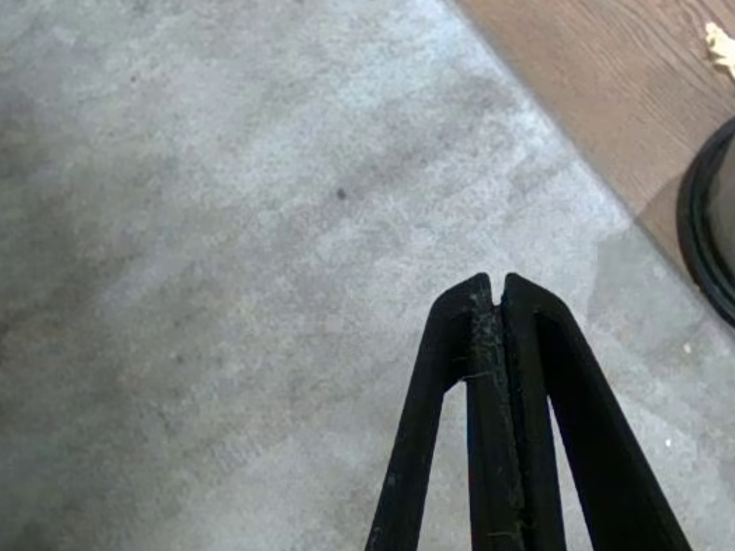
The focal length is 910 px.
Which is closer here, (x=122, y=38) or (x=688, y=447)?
(x=688, y=447)

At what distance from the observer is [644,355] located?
0.737m

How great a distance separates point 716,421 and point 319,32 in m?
0.497

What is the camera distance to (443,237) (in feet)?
2.586

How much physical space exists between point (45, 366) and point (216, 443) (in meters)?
0.162

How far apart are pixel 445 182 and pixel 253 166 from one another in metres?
0.171

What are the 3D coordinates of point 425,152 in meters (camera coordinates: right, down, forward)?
(0.053, -0.107, 0.819)

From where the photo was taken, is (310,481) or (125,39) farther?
(125,39)

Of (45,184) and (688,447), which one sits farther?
(45,184)

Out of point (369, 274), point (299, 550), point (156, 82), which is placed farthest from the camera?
point (156, 82)

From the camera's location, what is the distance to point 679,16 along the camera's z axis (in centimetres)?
85.6

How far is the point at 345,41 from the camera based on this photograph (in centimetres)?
86.6

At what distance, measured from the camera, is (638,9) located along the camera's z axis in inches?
33.92

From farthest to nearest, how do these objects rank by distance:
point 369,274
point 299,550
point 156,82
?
1. point 156,82
2. point 369,274
3. point 299,550

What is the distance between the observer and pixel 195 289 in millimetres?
787

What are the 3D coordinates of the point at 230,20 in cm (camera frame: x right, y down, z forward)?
(-12.5, -23.5, 88.3)

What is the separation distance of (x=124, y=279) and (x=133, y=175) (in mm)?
98

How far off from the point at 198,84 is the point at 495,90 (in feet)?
0.888

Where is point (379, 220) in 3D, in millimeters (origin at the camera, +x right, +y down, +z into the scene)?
(12, -45, 798)

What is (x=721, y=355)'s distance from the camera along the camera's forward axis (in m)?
0.732

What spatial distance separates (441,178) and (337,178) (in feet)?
0.299

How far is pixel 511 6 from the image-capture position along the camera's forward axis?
870 mm

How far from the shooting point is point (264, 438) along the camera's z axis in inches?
28.99
